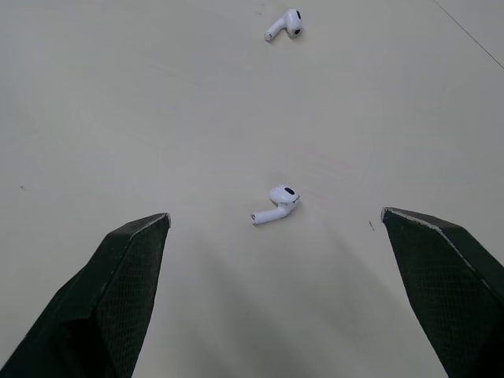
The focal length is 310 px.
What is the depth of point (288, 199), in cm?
16.8
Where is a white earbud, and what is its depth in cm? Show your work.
Pixel: (282, 194)
Opposite edges: (258, 224), (292, 190)
Size in pixels = sqrt((292 - 258)^2 + (224 - 190)^2) = 48 px
Physical size ≈ 2.7 cm
Depth = focal length * physical size / size in pixels = 310 * 2.7 / 48 = 17.4 cm
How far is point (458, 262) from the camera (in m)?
0.066
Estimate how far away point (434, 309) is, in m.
0.075
